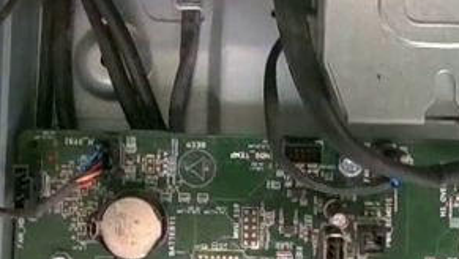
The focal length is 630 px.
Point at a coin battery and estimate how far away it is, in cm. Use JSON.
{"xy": [130, 228], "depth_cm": 20.0}
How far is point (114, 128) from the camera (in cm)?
22.5
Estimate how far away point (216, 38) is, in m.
0.22
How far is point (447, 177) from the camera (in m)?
0.19
